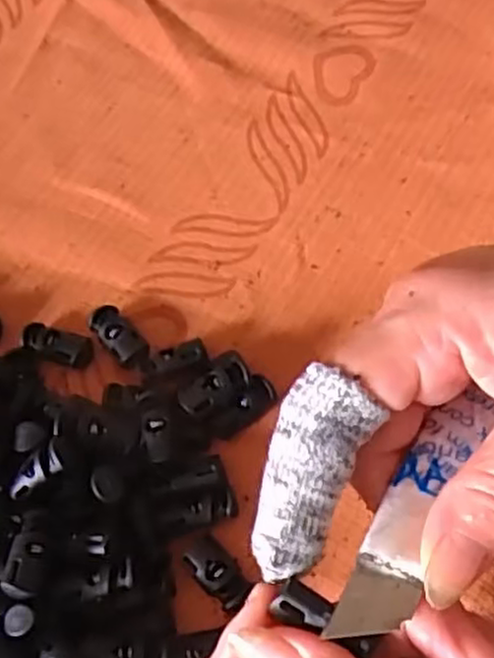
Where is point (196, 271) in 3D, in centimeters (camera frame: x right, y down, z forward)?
(-2.1, -2.3, 31.6)

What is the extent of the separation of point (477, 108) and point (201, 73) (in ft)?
0.431

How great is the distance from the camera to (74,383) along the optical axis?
0.981 feet

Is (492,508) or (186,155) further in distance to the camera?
(186,155)

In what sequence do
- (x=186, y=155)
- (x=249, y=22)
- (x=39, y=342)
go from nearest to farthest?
(x=39, y=342), (x=186, y=155), (x=249, y=22)

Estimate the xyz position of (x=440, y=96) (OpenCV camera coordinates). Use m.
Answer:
(0.089, -0.105, 0.347)

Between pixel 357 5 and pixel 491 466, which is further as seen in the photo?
pixel 357 5

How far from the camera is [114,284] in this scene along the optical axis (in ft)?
1.046

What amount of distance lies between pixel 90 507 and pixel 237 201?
0.150 meters

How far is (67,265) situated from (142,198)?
4.5 centimetres

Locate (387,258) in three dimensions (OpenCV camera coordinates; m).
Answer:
(0.058, -0.029, 0.306)

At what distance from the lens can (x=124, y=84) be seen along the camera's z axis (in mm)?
377

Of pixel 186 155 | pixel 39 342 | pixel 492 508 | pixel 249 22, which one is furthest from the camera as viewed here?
pixel 249 22

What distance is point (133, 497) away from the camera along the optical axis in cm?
25.6

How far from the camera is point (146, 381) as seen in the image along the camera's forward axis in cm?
28.5

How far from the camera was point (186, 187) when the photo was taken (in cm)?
34.1

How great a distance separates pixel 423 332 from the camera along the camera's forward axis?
174 millimetres

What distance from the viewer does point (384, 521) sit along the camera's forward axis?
182 mm

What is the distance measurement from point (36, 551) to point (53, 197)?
171 mm

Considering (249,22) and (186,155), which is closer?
(186,155)

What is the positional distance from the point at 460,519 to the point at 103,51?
308 millimetres

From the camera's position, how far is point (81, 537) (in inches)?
9.61

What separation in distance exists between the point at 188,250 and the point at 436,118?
0.127 meters
